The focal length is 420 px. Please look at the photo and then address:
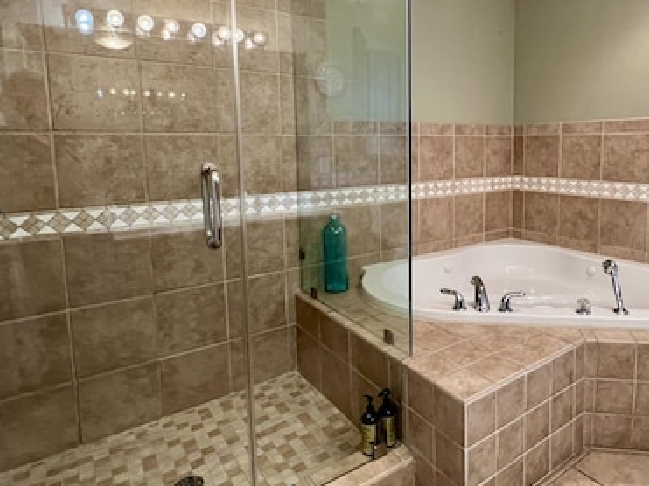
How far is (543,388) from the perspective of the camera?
4.66 ft

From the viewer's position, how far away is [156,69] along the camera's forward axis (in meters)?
1.86

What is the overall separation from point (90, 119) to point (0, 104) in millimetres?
249

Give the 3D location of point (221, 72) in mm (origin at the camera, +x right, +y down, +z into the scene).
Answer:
(-432, -779, 1944)

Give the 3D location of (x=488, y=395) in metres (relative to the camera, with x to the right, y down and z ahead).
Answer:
(0.54, 0.48, 1.31)

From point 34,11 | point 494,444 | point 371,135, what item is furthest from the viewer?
point 371,135

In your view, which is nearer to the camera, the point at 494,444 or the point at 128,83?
the point at 494,444

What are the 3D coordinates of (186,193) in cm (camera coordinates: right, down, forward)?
(-57, -24, 203)

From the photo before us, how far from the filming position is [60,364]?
1986 millimetres

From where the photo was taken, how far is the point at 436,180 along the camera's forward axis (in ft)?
8.31

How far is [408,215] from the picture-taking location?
1794 mm

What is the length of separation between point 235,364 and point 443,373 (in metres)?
1.16

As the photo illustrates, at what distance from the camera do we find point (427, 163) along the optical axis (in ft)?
8.17

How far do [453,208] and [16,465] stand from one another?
229 centimetres

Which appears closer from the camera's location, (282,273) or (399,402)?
(399,402)

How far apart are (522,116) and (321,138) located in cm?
150

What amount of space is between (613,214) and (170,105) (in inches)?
94.5

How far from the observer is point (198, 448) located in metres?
1.95

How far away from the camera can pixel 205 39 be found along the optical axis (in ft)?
6.25

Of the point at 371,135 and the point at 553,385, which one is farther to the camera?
the point at 371,135

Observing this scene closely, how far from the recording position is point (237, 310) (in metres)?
2.21

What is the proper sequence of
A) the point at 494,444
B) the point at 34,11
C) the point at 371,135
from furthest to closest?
1. the point at 371,135
2. the point at 34,11
3. the point at 494,444

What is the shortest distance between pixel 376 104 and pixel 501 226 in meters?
1.42
